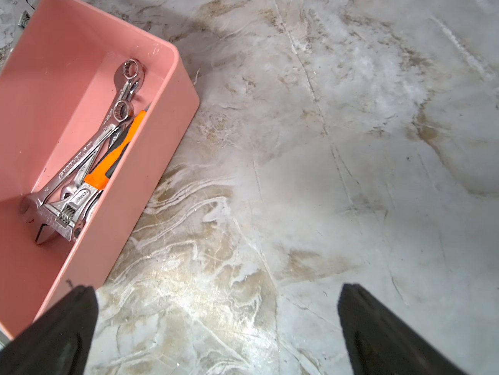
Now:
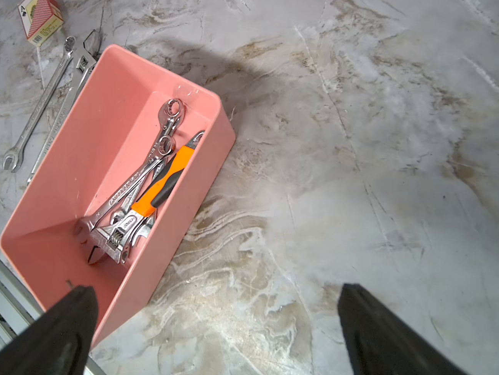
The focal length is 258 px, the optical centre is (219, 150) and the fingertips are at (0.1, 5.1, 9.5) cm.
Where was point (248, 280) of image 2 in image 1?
[212, 252]
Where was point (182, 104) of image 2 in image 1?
[141, 65]
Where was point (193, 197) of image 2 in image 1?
[151, 166]
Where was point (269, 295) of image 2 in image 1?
[234, 266]
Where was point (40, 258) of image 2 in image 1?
out of view
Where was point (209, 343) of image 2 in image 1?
[171, 319]
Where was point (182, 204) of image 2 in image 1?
[137, 173]
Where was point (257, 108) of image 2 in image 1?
[223, 71]
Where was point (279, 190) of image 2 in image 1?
[246, 157]
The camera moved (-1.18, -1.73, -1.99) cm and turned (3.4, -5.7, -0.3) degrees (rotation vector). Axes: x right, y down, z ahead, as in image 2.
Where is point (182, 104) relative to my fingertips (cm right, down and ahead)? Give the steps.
Same point in image 1: (141, 65)
Lens distortion: small, but non-square pixels can throw off triangulation
Estimated depth ≈ 31.2 cm
Right of the camera ≈ -4.4 cm
Down from the camera ≈ -5.2 cm
From the fingertips = (right, down, depth) - fingertips = (-4.4, -5.2, 31.2) - (0.1, 5.1, 9.5) = (-4.5, -10.3, 21.7) cm
Between the fingers? no
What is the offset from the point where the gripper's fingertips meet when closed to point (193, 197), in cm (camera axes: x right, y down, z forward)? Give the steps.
Same point in image 1: (151, 166)
Lens distortion: small, but non-square pixels can throw off triangulation
Estimated depth ≈ 25.6 cm
Right of the camera ≈ -2.6 cm
Down from the camera ≈ 4.3 cm
From the fingertips = (right, down, depth) - fingertips = (-2.6, 4.3, 25.6) - (0.1, 5.1, 9.5) = (-2.7, -0.8, 16.1) cm
Between the fingers? no
